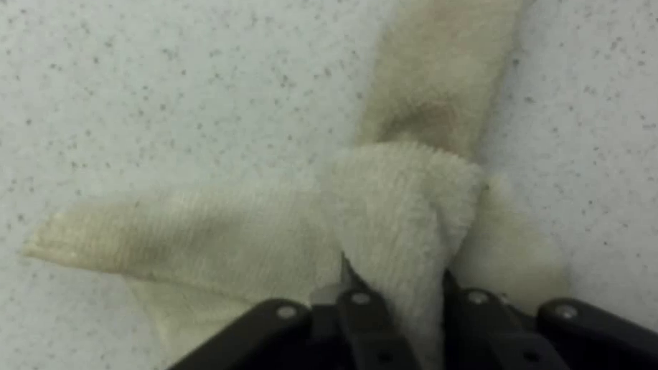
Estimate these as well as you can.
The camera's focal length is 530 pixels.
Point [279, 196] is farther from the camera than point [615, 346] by 67 millimetres.
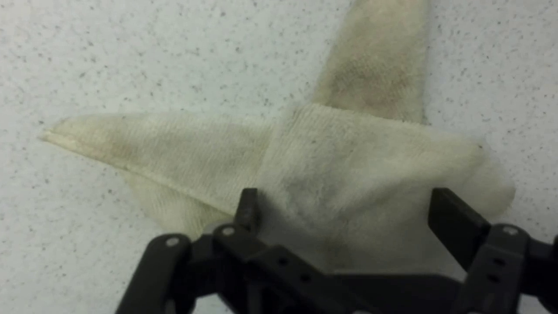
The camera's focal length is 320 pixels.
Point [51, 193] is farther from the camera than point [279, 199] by 35 millimetres.
